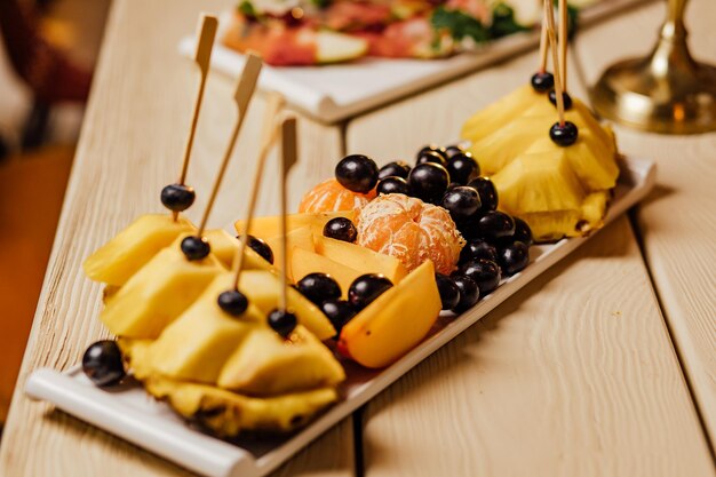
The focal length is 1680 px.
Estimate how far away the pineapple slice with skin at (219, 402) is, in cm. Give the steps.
Edge pixels: (120, 344), (336, 399)
True size ≈ 10.3 cm
Size in the image = √((336 − 120)² + (399 − 344)²) = 223 px
Distance = focal length × true size ÷ size in the image = 1680 × 10.3 ÷ 223 = 77.6 cm
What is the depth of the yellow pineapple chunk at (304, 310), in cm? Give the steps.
Edge pixels: (241, 272), (328, 339)
True size ≈ 5.3 cm
Size in the image = √((328 − 241)² + (339 − 272)²) = 110 px
Distance = focal length × true size ÷ size in the image = 1680 × 5.3 ÷ 110 = 80.9 cm
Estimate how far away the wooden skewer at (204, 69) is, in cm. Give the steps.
Edge pixels: (210, 14), (180, 186)
True size ≈ 8.4 cm
Size in the image = √((210 − 180)² + (186 − 14)²) = 175 px
Distance = focal length × true size ÷ size in the image = 1680 × 8.4 ÷ 175 = 80.6 cm
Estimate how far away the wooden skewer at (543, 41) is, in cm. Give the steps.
Edge pixels: (544, 3), (541, 72)
True size ≈ 3.9 cm
Size in the image = √((544 − 541)² + (72 − 3)²) = 69 px
Distance = focal length × true size ÷ size in the image = 1680 × 3.9 ÷ 69 = 95.0 cm
